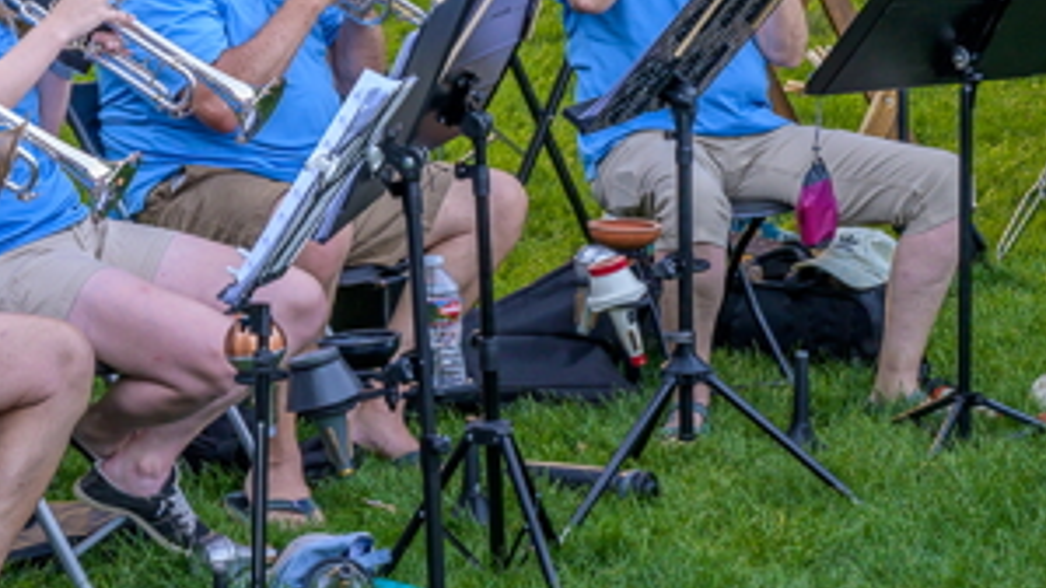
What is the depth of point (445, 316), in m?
5.684
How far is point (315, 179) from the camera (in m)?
3.797
